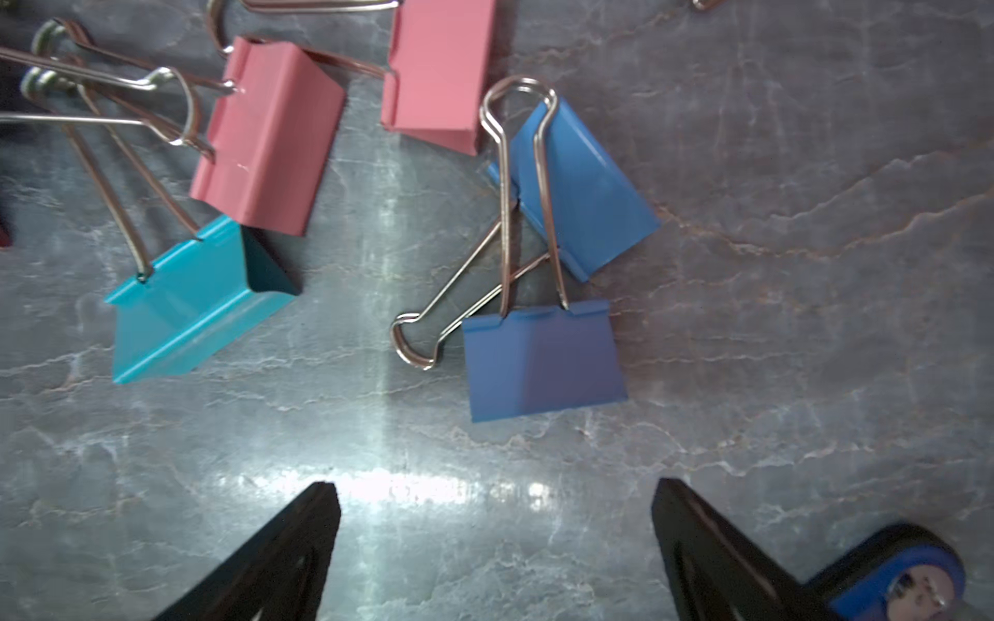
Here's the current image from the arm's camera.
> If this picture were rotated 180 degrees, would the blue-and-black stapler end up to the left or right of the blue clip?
left
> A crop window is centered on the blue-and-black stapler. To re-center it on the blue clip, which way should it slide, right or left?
left
